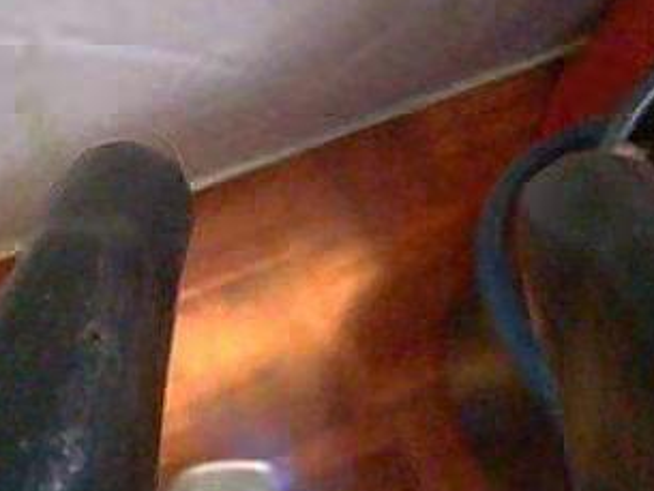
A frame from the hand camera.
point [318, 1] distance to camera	41 centimeters
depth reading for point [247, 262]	63 centimeters
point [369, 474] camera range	60 centimeters
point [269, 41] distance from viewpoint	43 centimeters
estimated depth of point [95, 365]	6 centimeters
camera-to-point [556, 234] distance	9 centimeters
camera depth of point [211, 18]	38 centimeters
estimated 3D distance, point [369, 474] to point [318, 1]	33 centimeters
